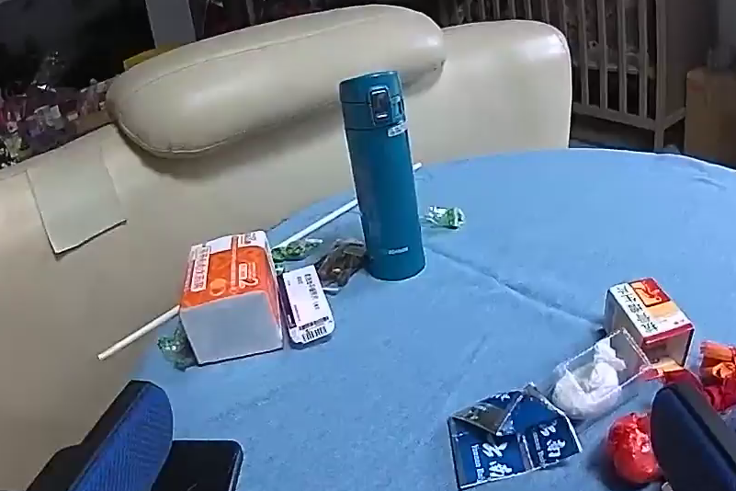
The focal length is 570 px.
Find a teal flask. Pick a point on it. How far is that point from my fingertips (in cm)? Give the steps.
Where the fingertips would meet: pixel (406, 371), depth ≈ 13.1 cm
Teal flask: pixel (383, 182), depth ≈ 57.7 cm
Ahead = object depth - fingertip depth = 57.7 - 13.1 = 44.6 cm
Right of the fingertips ≈ -2.4 cm
Down from the fingertips ≈ -7.7 cm
Total distance = √(ahead² + right² + down²) = √(44.6² + (-2.4)² + (-7.7)²) = 45.3 cm
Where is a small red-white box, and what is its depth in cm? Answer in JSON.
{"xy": [650, 320], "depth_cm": 43.5}
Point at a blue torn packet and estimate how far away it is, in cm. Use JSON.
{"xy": [515, 435], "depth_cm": 40.7}
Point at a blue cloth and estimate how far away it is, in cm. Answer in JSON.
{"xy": [501, 237], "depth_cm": 67.9}
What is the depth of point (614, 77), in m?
2.211
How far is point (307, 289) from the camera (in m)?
0.596
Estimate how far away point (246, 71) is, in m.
0.715
